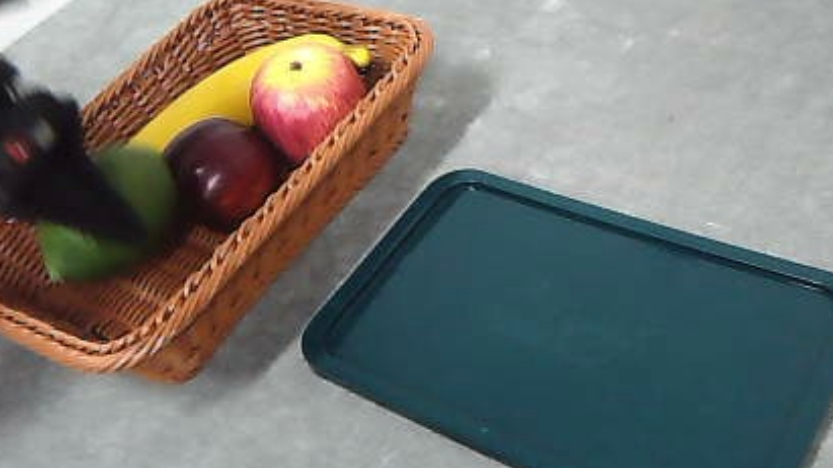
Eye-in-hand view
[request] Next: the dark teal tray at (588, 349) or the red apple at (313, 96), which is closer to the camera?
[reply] That would be the dark teal tray.
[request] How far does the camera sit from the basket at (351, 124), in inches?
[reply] About 20.5in.
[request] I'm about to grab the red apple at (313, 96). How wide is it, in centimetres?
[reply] Roughly 6.7cm.
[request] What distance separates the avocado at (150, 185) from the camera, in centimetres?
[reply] Depth: 51.2cm.
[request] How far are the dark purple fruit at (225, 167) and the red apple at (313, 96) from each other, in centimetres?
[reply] They're about 6.5cm apart.
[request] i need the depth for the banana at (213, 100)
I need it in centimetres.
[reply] Roughly 58.1cm from the viewpoint.
